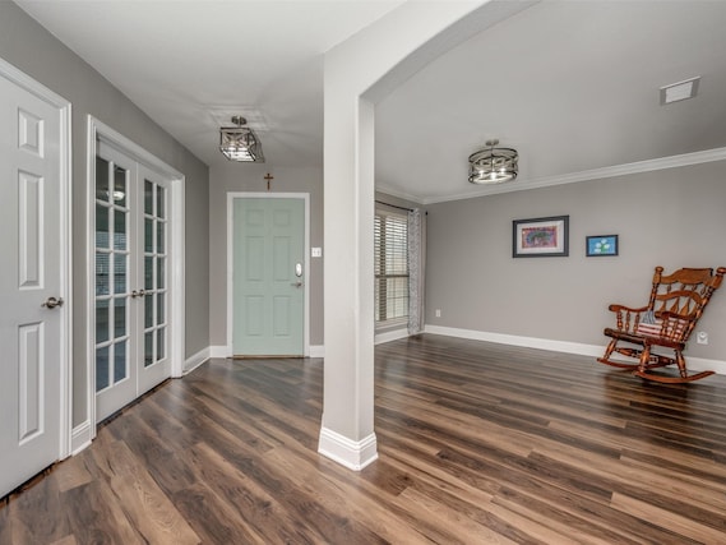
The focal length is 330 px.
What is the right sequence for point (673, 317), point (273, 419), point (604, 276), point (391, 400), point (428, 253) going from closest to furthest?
point (273, 419), point (391, 400), point (673, 317), point (604, 276), point (428, 253)

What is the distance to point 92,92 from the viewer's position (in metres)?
1.98

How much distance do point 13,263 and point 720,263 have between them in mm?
5774

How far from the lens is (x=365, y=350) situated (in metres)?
1.79

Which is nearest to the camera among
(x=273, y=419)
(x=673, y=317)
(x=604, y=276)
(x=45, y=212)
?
(x=45, y=212)

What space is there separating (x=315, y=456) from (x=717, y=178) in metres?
4.79

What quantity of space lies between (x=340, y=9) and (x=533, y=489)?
249 cm

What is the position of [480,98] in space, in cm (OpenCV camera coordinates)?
(84, -125, 243)

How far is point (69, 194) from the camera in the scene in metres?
1.77

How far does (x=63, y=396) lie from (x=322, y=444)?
146cm

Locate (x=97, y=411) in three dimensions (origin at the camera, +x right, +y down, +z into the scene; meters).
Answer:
(-1.79, 0.94, 2.12)

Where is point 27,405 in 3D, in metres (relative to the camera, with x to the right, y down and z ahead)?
(-1.67, 0.66, 1.54)

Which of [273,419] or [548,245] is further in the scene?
[548,245]

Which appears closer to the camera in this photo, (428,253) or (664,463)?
(664,463)

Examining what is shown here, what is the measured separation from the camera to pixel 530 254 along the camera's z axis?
4735mm

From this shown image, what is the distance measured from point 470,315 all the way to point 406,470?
384cm

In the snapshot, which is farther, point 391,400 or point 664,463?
point 391,400

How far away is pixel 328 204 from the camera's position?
6.11 ft

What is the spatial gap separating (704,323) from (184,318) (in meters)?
5.40

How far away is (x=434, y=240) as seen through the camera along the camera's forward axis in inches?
223

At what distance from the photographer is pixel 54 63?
1708 mm

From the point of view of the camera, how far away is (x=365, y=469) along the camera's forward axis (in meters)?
1.74

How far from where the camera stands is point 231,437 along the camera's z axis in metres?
2.02
